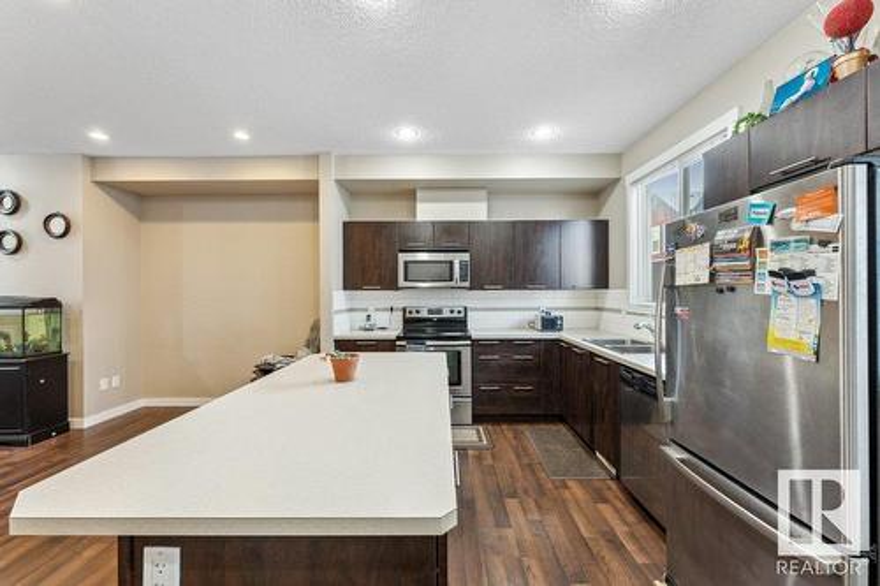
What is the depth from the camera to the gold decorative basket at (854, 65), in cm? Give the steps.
Edges: (832, 73), (871, 53)
True span parallel to the image plane ≈ 13.9 cm
Apparent span = √((871 - 832)² + (73 - 53)²) = 44 px
Focal length ≈ 420 px
Depth = focal length × true span / apparent span = 420 × 13.9 / 44 = 132.7 cm
